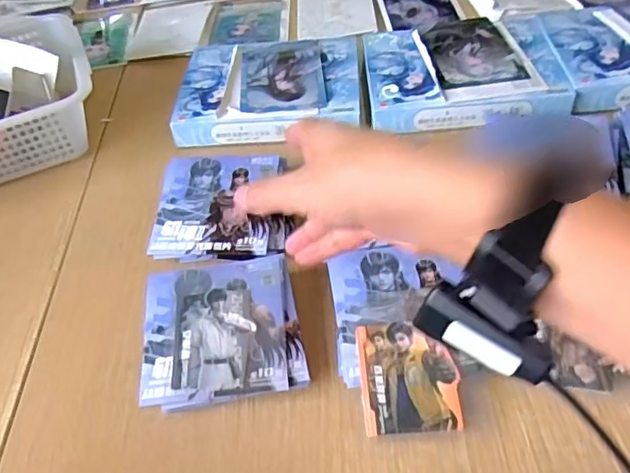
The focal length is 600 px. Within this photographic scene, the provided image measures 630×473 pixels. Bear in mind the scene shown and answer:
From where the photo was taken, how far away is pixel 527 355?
304mm

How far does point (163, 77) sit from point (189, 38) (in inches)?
4.26

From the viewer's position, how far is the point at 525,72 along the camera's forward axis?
30.27 inches

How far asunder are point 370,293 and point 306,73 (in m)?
0.369

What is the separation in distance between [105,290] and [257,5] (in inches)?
25.02

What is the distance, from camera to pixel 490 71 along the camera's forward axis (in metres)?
0.772

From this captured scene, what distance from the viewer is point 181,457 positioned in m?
0.496

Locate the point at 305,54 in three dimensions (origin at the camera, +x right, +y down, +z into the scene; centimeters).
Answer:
(-1.3, -25.4, 83.6)

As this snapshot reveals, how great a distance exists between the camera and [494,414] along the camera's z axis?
501 mm

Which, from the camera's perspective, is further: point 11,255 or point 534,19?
point 534,19

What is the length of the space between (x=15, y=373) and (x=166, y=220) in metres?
0.213

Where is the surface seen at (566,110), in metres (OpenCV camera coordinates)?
(0.306, -0.154, 0.745)

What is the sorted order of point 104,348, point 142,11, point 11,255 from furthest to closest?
point 142,11 > point 11,255 > point 104,348

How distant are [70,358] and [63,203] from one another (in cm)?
23.4

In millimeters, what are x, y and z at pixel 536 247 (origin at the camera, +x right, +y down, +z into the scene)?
(97, 5, 268)

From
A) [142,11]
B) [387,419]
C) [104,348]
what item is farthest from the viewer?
[142,11]

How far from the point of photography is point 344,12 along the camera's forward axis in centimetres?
100.1

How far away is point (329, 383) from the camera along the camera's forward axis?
1.739 feet

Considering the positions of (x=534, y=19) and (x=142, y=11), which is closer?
(x=534, y=19)

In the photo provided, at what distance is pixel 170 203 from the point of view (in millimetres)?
656

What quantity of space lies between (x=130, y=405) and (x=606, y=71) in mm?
670

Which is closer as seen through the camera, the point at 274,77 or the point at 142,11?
the point at 274,77

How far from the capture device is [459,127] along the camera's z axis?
75.5 centimetres
